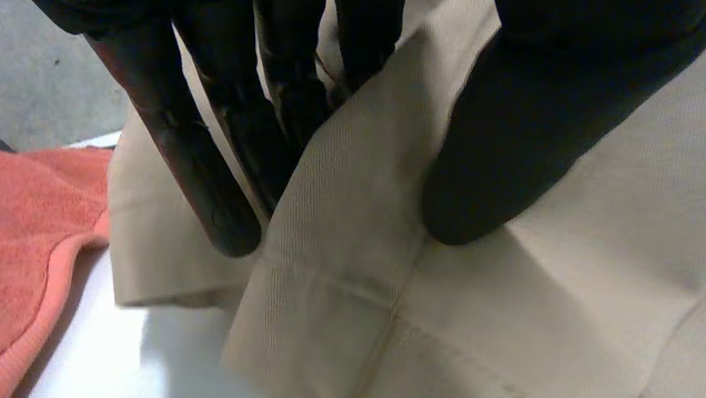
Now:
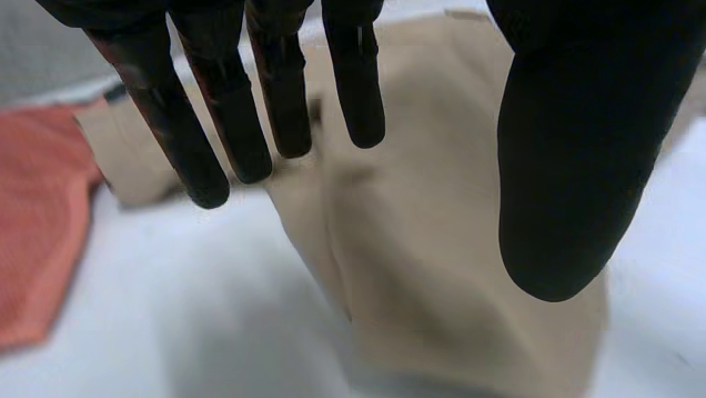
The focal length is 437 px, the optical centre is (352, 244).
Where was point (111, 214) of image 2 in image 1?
[104, 290]
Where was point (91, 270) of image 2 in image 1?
[46, 390]
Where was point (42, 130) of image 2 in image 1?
[52, 176]
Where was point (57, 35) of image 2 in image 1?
[101, 78]
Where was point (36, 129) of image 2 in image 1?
[44, 174]
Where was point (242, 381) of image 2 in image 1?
out of view
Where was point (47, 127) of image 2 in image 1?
[60, 172]
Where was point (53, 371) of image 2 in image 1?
out of view
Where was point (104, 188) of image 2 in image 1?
[106, 251]
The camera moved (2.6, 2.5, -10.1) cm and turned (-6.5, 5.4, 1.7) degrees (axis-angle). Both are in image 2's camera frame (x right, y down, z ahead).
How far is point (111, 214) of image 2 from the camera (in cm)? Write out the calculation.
Match in image 1: (104, 290)
Lens distortion: small
Corrected for the turn = (104, 290) rotated by (6.5, -5.4, -1.7) degrees = (49, 250)
Parallax in x = 49 - 111 = -62 px
Pixels from centre = 49 - 352 = -303 px
Depth = (focal length × move right - pixels from centre × move ahead) / parallax = (437 × 2.6 - (-303) × (-10.1)) / (-62) = (1136.2 - 3060.3) / (-62) = -1924.1 / (-62) = 31.0 cm
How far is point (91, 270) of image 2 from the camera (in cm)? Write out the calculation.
Match in image 1: (46, 390)
Lens distortion: small
Corrected for the turn = (46, 390) rotated by (6.5, -5.4, -1.7) degrees = (-4, 355)
Parallax in x = -4 - 91 = -95 px
Pixels from centre = -4 - 352 = -356 px
Depth = (focal length × move right - pixels from centre × move ahead) / parallax = (437 × 2.6 - (-356) × (-10.1)) / (-95) = (1136.2 - 3595.6) / (-95) = -2459.4 / (-95) = 25.9 cm
